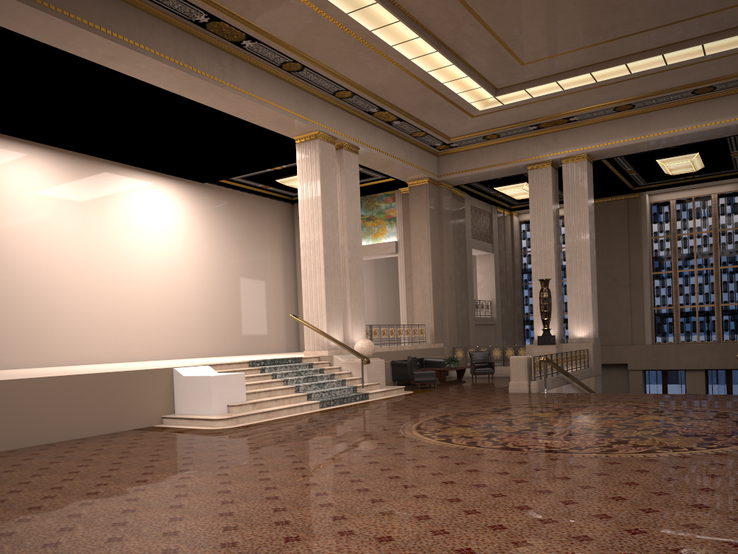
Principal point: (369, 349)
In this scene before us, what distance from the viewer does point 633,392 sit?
23.8 meters

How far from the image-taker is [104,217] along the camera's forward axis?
658 inches

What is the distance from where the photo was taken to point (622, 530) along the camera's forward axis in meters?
4.13

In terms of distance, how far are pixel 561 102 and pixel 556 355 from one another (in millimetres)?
6749

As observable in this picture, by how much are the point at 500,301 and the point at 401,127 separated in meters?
9.57

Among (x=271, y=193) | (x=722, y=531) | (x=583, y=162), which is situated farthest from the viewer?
(x=271, y=193)

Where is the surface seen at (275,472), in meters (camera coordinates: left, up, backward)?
(0.95, -1.25, -6.44)

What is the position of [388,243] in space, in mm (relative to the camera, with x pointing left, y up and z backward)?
(-652, 3632, -21672)

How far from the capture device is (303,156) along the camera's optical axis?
1552cm

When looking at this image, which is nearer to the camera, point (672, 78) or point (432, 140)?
point (672, 78)

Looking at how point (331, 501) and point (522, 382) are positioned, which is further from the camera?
point (522, 382)

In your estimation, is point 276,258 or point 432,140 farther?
point 276,258

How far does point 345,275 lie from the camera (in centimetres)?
1625

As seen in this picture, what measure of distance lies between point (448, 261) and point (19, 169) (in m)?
12.4

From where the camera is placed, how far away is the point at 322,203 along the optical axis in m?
15.3

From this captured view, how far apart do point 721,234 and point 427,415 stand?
58.0ft

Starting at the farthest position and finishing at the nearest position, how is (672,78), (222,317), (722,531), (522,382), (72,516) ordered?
1. (222,317)
2. (672,78)
3. (522,382)
4. (72,516)
5. (722,531)

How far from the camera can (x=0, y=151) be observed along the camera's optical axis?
1447cm

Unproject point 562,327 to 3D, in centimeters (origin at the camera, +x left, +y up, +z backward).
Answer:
(-587, 67, -1927)

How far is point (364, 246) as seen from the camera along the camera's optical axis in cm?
2219

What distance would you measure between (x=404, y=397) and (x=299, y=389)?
2.47m

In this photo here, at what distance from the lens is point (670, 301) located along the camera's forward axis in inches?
937

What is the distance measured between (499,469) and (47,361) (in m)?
12.9
